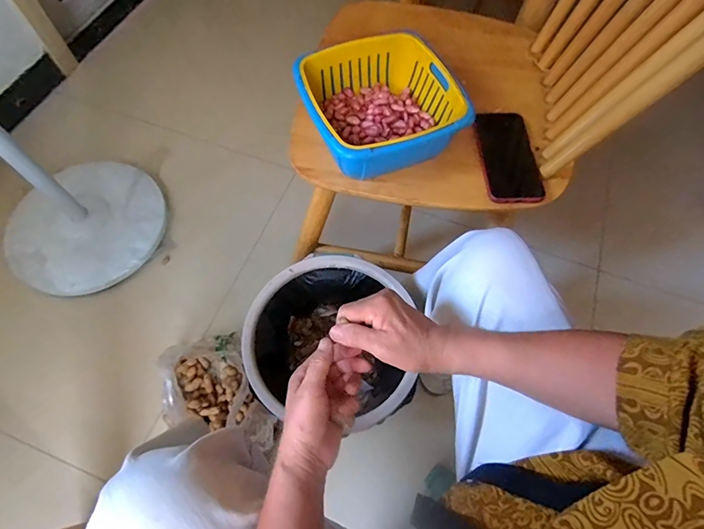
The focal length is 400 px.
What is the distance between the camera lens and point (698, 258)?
3.953 feet

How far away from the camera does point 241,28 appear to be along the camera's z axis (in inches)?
80.45

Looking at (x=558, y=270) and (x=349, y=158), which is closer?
(x=349, y=158)

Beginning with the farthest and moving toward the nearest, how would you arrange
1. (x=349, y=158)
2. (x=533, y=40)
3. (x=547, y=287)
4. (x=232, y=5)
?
(x=232, y=5)
(x=533, y=40)
(x=349, y=158)
(x=547, y=287)

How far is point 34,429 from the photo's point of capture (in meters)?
0.779

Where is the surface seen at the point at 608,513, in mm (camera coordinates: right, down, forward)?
(147, 142, 230)

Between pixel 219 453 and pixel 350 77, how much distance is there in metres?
0.524

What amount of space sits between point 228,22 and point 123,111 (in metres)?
1.097

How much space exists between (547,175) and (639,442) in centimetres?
34.6

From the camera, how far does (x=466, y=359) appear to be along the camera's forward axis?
0.377 m

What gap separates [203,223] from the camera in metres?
0.999

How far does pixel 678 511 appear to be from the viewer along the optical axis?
0.708ft

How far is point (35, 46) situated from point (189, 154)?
567mm

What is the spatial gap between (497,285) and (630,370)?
141mm

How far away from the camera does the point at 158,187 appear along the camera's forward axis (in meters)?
1.001

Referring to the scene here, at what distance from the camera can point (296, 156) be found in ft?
1.879

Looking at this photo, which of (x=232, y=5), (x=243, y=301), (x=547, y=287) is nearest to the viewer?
(x=547, y=287)

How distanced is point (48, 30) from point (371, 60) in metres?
1.136

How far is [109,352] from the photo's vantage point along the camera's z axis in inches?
33.85

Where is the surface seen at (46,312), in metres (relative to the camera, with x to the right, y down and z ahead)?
(-0.661, 0.103, 0.868)

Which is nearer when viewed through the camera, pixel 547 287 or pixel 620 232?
pixel 547 287

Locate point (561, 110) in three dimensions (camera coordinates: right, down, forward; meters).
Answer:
(0.312, -0.229, 0.597)

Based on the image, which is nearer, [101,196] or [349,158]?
[349,158]
